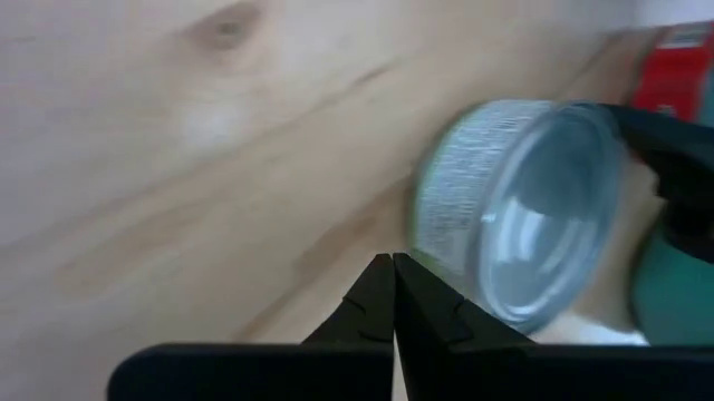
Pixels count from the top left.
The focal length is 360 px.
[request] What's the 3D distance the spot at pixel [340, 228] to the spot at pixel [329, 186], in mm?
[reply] 15 mm or so.
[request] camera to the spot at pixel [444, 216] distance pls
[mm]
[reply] It's about 108 mm away.
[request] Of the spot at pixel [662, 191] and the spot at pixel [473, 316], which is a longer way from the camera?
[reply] That's the spot at pixel [662, 191].
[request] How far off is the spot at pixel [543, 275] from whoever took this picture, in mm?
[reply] Its depth is about 133 mm.
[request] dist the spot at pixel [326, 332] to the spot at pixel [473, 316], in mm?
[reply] Roughly 28 mm.
